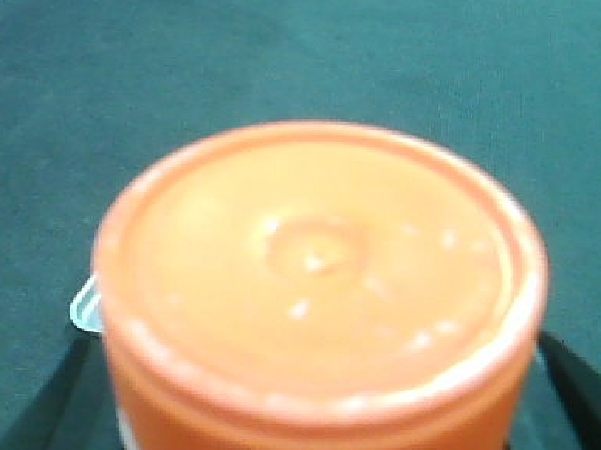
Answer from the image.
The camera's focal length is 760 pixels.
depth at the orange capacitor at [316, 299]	7.4 cm.
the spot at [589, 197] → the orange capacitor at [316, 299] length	51.2 cm.
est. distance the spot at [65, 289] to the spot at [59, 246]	3.9 cm.
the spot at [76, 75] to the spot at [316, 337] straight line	60.7 cm.
